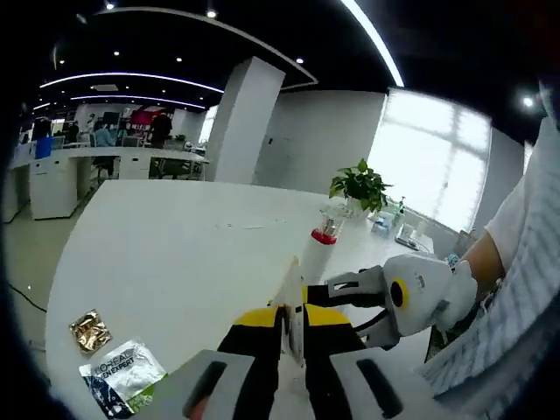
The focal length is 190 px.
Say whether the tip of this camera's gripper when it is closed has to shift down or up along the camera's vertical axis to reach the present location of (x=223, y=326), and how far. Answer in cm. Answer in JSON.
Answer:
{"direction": "down", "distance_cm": 9.6}

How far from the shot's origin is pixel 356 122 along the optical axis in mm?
2338

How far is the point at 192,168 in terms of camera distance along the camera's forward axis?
283.2 centimetres

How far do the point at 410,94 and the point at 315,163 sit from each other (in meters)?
1.929

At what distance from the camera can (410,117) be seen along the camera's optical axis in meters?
1.781

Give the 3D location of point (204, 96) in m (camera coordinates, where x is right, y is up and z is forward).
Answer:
(-2.576, 3.845, 4.318)

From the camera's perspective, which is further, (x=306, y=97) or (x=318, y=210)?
(x=306, y=97)

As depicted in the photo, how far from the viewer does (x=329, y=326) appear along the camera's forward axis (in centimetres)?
7.7

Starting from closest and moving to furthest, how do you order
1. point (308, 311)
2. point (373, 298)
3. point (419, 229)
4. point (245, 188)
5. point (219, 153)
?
point (308, 311)
point (373, 298)
point (245, 188)
point (419, 229)
point (219, 153)

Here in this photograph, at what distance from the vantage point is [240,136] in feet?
8.363

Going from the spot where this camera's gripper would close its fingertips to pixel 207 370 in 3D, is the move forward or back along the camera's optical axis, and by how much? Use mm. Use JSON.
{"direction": "back", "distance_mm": 78}

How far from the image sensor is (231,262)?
0.367 meters

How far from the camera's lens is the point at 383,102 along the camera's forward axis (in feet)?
6.522

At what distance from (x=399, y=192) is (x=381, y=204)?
1335mm

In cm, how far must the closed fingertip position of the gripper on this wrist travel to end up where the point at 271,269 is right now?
27.2

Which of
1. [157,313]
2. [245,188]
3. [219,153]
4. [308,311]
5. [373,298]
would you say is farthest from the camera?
[219,153]

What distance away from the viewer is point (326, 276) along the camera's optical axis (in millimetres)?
419

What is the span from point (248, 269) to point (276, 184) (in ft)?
10.623

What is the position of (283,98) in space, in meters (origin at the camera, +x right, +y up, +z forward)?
(-0.085, 2.653, 3.359)

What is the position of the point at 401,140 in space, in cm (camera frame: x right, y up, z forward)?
(150.1, 107.3, 194.5)

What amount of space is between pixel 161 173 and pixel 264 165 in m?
2.060

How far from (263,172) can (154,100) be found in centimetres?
459.2

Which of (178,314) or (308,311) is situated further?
(178,314)

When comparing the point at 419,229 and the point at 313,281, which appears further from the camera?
the point at 419,229

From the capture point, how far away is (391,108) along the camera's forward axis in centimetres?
194.3

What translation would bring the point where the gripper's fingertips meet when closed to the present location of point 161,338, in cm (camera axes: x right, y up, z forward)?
(-15.6, -9.6, 3.2)

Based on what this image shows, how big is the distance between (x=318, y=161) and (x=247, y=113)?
1.365 meters
